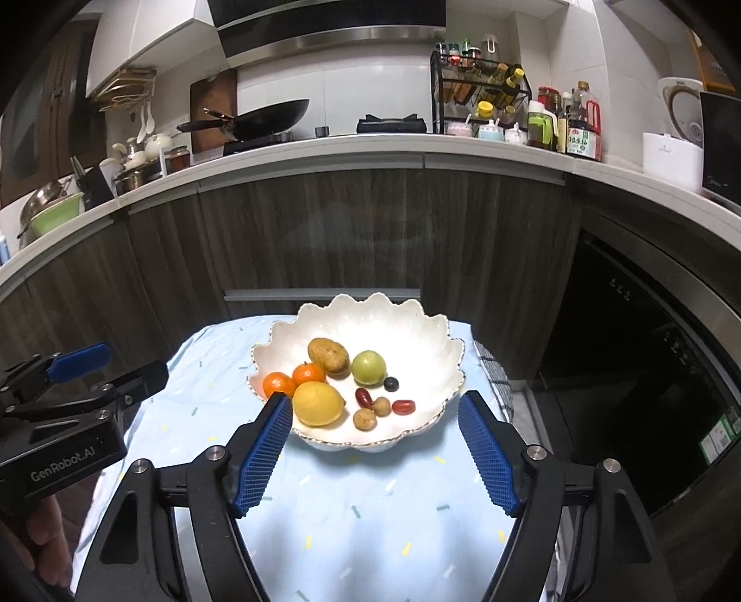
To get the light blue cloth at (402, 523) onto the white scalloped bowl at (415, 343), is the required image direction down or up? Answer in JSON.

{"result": "up"}

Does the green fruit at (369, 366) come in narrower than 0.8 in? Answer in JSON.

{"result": false}

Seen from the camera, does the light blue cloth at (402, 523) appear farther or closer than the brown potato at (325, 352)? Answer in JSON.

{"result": "closer"}

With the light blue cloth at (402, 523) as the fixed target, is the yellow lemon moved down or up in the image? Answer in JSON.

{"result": "down"}

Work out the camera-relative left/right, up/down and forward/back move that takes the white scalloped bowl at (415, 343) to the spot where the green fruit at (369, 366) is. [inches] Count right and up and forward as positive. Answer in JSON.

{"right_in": -2.7, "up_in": -1.0, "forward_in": -2.3}

